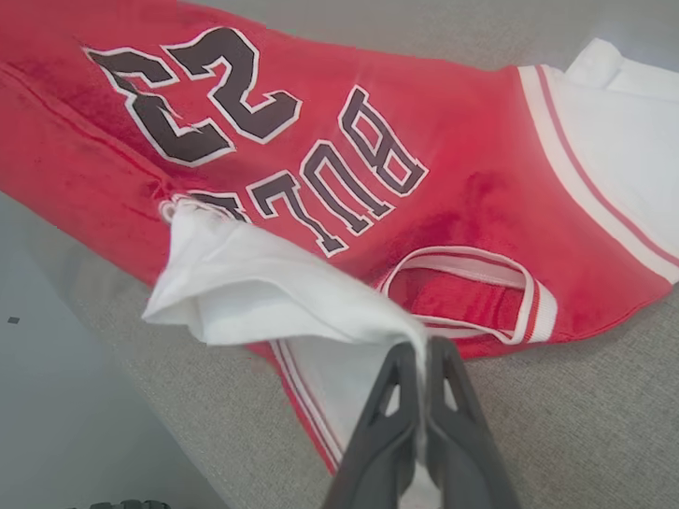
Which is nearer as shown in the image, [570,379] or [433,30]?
[570,379]

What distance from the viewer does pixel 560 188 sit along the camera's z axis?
0.231 meters

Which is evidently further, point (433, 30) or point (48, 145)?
point (433, 30)

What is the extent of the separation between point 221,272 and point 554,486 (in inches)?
6.44

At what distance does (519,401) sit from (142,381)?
259mm

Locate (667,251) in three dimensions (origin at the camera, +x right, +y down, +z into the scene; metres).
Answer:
(0.158, -0.003, 0.202)

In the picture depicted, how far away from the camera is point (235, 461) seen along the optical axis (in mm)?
272

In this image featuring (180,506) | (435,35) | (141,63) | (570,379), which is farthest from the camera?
(180,506)

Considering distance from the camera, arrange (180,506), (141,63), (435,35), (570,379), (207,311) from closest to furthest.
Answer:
(207,311)
(570,379)
(141,63)
(435,35)
(180,506)

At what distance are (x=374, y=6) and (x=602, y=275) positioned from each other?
0.308 metres

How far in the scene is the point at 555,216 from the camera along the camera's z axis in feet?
0.742

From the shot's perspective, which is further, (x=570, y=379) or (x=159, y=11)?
(x=159, y=11)

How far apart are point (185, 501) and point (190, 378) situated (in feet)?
1.528

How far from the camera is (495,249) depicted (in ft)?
0.750

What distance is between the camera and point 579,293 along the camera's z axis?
209 millimetres

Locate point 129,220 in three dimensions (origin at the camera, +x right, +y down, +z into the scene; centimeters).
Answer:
(-8.2, -1.2, 19.9)

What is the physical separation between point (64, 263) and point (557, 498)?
0.421m

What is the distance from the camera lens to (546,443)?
0.616ft

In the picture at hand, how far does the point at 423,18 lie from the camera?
0.374 m

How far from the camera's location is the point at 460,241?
235 millimetres

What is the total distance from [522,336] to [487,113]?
5.04 inches

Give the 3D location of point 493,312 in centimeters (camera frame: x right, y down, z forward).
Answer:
(7.6, 2.8, 21.9)

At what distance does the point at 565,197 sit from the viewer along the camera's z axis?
22.8 cm
